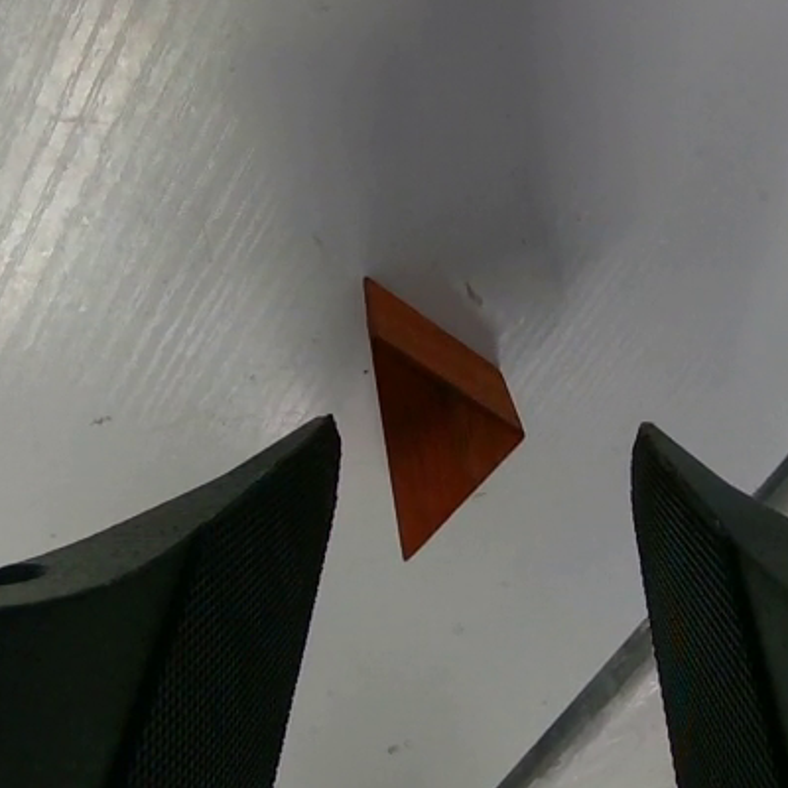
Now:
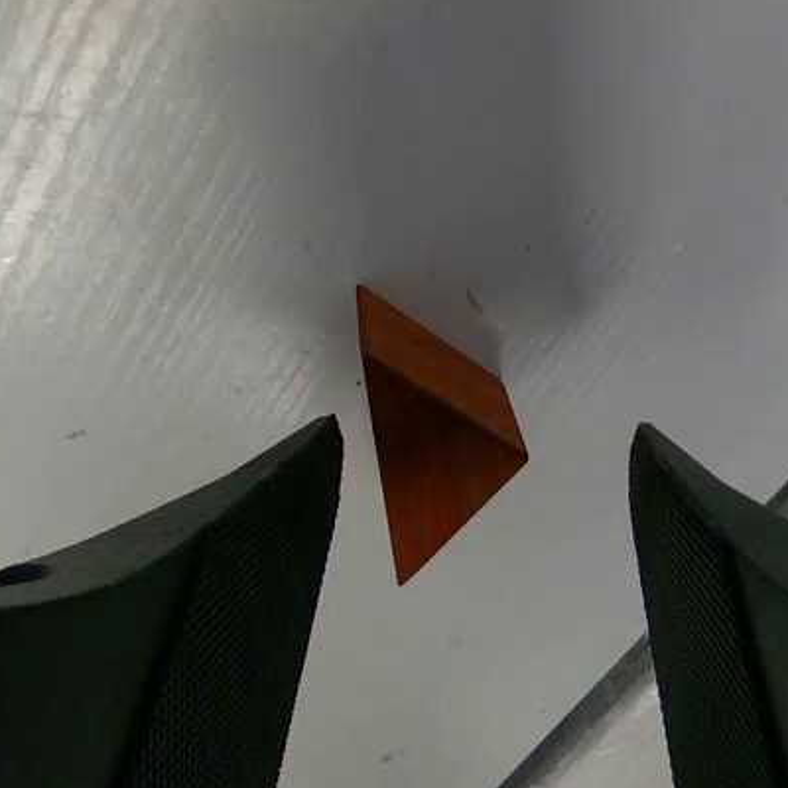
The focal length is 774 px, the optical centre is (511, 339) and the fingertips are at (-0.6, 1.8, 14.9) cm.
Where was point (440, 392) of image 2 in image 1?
[441, 371]
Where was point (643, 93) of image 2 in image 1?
[627, 100]
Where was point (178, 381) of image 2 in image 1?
[198, 369]
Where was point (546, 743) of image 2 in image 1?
[548, 736]
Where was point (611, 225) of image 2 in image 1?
[600, 221]
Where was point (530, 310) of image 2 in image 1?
[526, 301]
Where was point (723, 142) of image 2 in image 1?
[704, 144]
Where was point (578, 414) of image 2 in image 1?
[573, 402]
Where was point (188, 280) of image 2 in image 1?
[208, 273]
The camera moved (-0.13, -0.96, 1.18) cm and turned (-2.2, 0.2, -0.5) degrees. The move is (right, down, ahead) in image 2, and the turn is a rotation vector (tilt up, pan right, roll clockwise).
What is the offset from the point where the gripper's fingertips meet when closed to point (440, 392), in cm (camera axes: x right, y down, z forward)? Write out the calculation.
Match in image 1: (441, 371)
Lens distortion: small
With the camera's turn undone = (441, 371) rotated by (2.2, -0.2, 0.5) degrees = (438, 341)
Parallax in y = 341 − 392 = -51 px
Pixels from centre = 341 − 339 = 2 px
Depth = (focal length × move down − pixels from centre × move ahead) ÷ parallax = (774 × (-0.96) − 2 × 1.18) ÷ (-51) = (-743.04 − 2.36) ÷ (-51) = -745.4 ÷ (-51) = 14.6 cm
Right of the camera = (x − centre x) × depth ÷ focal length = (440 − 511) × 14.6 ÷ 774 = -1.3 cm
Down from the camera = (y − centre y) × depth ÷ focal length = (392 − 339) × 14.6 ÷ 774 = 1.0 cm
From the fingertips = (right, down, depth) − fingertips = (-1.3, 1.0, 14.6) − (-0.6, 1.8, 14.9) = (-0.7, -0.8, -0.3) cm
Between the fingers? yes
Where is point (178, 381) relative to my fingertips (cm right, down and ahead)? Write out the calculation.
Match in image 1: (198, 369)
Lens distortion: small
With the camera's turn undone = (198, 369) rotated by (2.2, -0.2, 0.5) degrees = (195, 337)
Parallax in y = 337 − 381 = -44 px
Pixels from centre = 337 − 339 = -2 px
Depth = (focal length × move down − pixels from centre × move ahead) ÷ parallax = (774 × (-0.96) − (-2) × 1.18) ÷ (-44) = (-743.04 − (-2.36)) ÷ (-44) = -740.68 ÷ (-44) = 16.8 cm
Right of the camera = (x − centre x) × depth ÷ focal length = (178 − 511) × 16.8 ÷ 774 = -7.2 cm
Down from the camera = (y − centre y) × depth ÷ focal length = (381 − 339) × 16.8 ÷ 774 = 0.9 cm
From the fingertips = (right, down, depth) − fingertips = (-7.2, 0.9, 16.8) − (-0.6, 1.8, 14.9) = (-6.6, -0.9, 1.9) cm
Between the fingers? no
